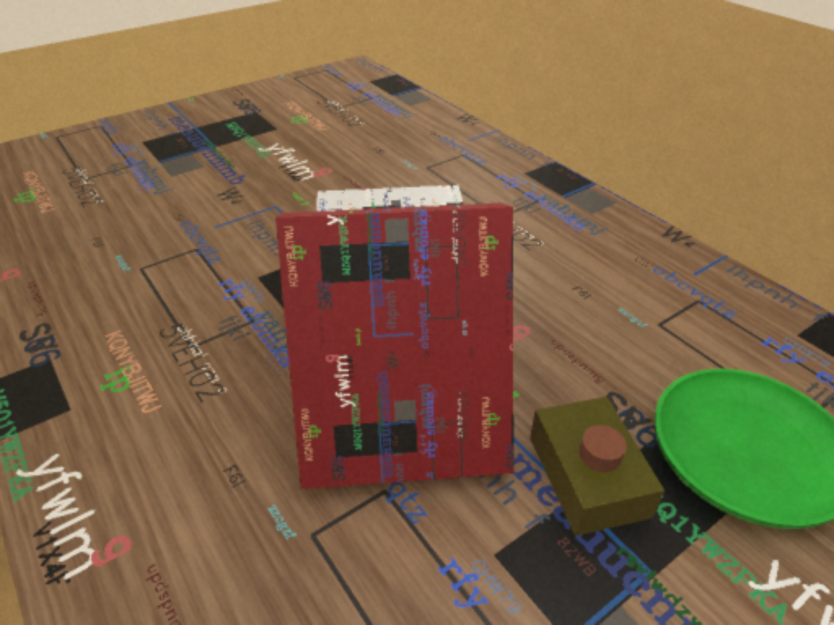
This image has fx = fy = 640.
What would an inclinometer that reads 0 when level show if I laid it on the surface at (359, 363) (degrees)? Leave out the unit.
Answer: 63
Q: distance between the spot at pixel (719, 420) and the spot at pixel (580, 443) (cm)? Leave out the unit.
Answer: 15
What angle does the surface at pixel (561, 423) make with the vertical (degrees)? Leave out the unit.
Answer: 90
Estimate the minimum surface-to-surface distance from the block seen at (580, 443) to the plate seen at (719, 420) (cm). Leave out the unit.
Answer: 3
